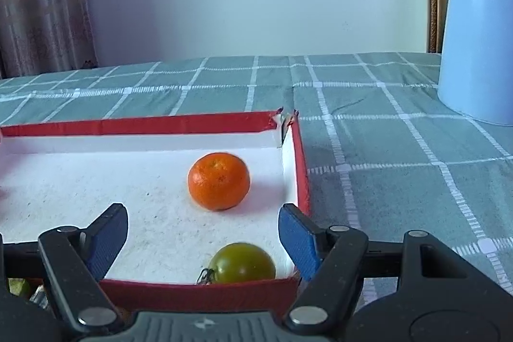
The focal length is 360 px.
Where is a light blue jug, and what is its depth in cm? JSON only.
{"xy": [492, 60], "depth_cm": 30.4}
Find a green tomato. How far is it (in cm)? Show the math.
Location: (237, 261)
Edge pixels: (208, 265), (271, 259)
Apparent size = √((271 - 208)² + (265 - 259)²) = 63 px
Actual size ≈ 3.3 cm
Distance = focal length × actual size / apparent size = 360 × 3.3 / 63 = 18.9 cm
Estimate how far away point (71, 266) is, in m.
0.074
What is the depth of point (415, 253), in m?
0.073
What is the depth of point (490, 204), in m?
0.208
